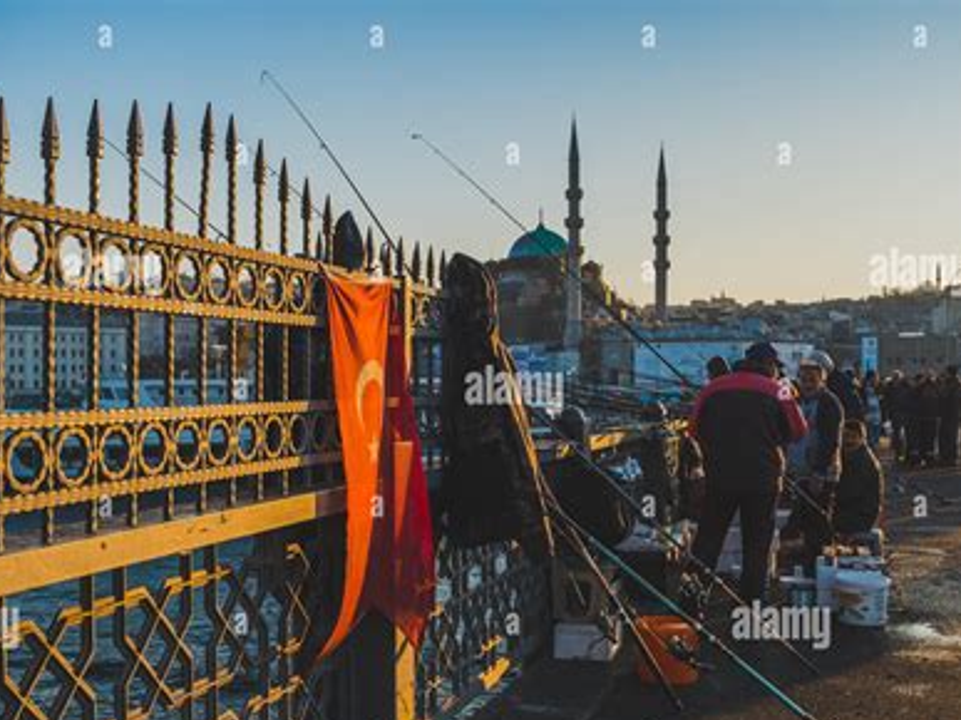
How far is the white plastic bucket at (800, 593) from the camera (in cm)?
889.1
